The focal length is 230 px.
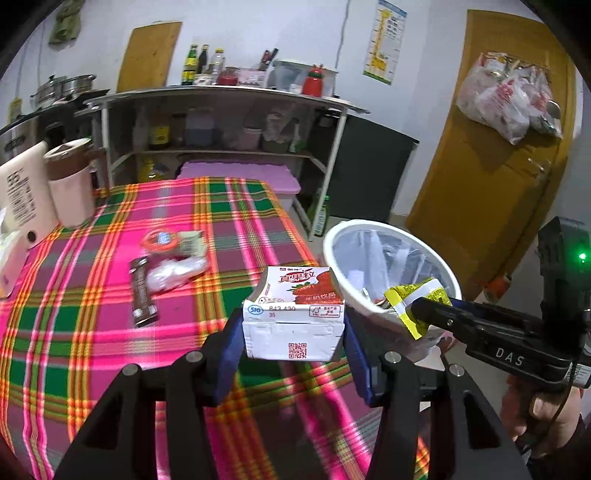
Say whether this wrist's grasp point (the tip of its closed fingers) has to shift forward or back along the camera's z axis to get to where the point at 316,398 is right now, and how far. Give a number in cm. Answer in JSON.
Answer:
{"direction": "forward", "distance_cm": 2.9}

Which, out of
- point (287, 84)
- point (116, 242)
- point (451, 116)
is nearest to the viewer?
point (116, 242)

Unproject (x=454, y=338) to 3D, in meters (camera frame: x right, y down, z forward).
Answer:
(0.665, 0.348, 0.712)

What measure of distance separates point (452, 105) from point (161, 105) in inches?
68.71

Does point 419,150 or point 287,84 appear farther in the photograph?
point 419,150

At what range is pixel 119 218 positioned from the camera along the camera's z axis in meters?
0.288

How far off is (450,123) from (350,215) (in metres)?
0.995

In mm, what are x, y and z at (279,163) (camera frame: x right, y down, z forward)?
(-69, -490, 1162)

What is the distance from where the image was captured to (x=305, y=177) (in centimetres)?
131.2

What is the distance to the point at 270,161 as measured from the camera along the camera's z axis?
3.893ft

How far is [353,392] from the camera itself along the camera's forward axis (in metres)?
0.168

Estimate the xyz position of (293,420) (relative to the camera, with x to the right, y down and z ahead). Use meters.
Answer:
(0.001, 0.129, 0.142)

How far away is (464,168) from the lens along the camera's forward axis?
1039mm

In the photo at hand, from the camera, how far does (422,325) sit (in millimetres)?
163

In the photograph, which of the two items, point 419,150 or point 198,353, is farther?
point 419,150

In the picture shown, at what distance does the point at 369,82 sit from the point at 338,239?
1.342 m

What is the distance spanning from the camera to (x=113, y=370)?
13.1 centimetres

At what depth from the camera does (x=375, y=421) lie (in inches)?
5.76

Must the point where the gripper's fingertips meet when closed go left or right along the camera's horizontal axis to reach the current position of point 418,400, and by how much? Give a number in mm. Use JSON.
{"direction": "right", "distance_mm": 40}

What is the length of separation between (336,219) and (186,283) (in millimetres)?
1316

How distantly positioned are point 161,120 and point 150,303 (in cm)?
109.5

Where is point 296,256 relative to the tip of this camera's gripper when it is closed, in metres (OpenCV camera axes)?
(0.006, -0.032, 0.167)

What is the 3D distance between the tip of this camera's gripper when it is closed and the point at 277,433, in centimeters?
10.1

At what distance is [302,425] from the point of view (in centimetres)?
14.0

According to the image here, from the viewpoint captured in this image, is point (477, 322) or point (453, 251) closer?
point (477, 322)

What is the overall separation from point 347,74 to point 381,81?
25.7cm

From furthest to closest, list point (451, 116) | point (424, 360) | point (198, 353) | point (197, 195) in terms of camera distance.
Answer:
point (451, 116) → point (424, 360) → point (197, 195) → point (198, 353)
